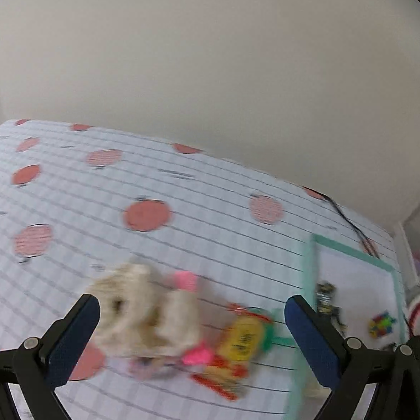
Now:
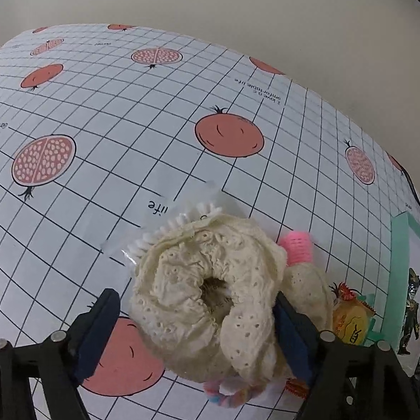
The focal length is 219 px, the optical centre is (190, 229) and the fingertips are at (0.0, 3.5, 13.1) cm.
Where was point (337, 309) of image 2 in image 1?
[230, 321]
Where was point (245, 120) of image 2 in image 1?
[160, 202]
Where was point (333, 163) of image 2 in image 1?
[234, 217]
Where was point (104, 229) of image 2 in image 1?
[72, 281]
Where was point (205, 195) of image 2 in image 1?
[127, 257]
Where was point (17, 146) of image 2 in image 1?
[16, 231]
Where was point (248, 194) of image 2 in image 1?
[155, 254]
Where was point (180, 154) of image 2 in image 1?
[113, 234]
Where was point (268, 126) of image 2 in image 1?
[178, 202]
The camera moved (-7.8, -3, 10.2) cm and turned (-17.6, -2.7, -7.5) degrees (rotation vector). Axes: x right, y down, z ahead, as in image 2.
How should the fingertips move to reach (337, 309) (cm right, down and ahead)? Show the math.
Same point in image 1: (230, 321)
Lens distortion: too large to triangulate
Depth by eye ≈ 14.0 cm
Right of the camera ≈ 12.0 cm
Down from the camera ≈ 6.5 cm
From the fingertips = (right, down, depth) - fingertips = (12.0, 6.5, 14.0) - (0.0, 3.5, 13.1) = (12.0, 3.0, 0.9) cm
Between the fingers? no
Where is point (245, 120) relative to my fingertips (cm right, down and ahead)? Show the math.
Same point in image 1: (160, 202)
Lens distortion: too large to triangulate
Depth by eye ≈ 20.5 cm
Right of the camera ≈ 5.8 cm
Down from the camera ≈ -11.5 cm
From the fingertips = (right, down, depth) - fingertips = (5.8, -11.5, 20.5) - (0.0, 3.5, 13.1) = (5.8, -15.0, 7.4) cm
Between the fingers? no
